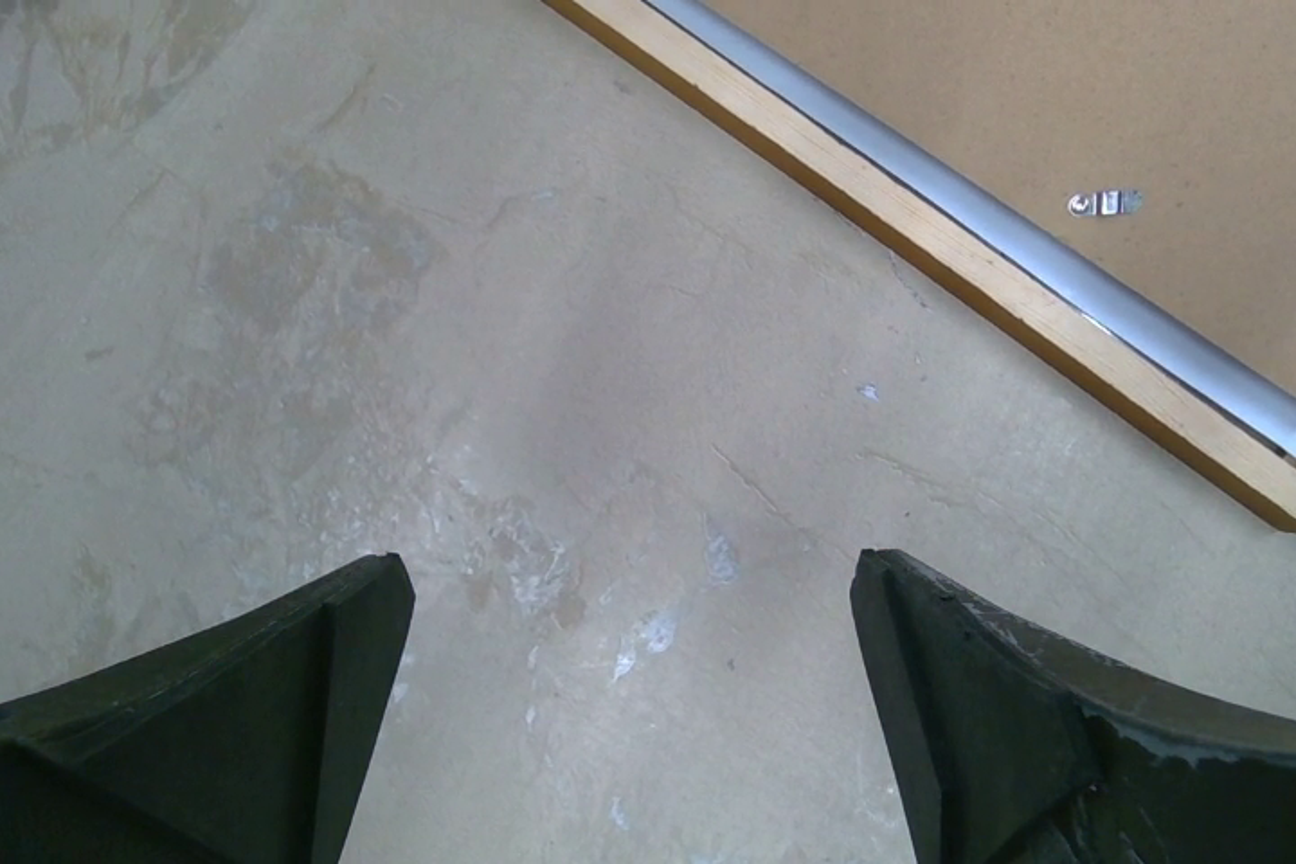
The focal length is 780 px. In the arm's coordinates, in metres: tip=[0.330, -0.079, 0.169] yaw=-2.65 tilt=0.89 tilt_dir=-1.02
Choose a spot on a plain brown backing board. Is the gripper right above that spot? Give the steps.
Plain brown backing board: at (1237, 108)
Where the gripper would land: (679, 527)
Gap right in the picture ≈ 0.219 m
Gap up in the picture ≈ 0.163 m
Picture right, in the arm's axes = (cos(yaw), sin(yaw)) = (cos(-2.65), sin(-2.65)) = (-0.882, -0.472)
Picture up, in the arm's axes = (-sin(yaw), cos(yaw)) = (0.472, -0.882)
Move = gap right × picture right + gap up × picture up = 0.219 × (-0.882, -0.472) + 0.163 × (0.472, -0.882) = (-0.116, -0.247) m
Goal = tip + move = (0.330, -0.079) + (-0.116, -0.247) = (0.214, -0.326) m
Distance to move = √((-0.116)² + (-0.247)²) = 0.273 m
Lined up (within 0.02 m)? 0.273 ≥ 0.02, so no
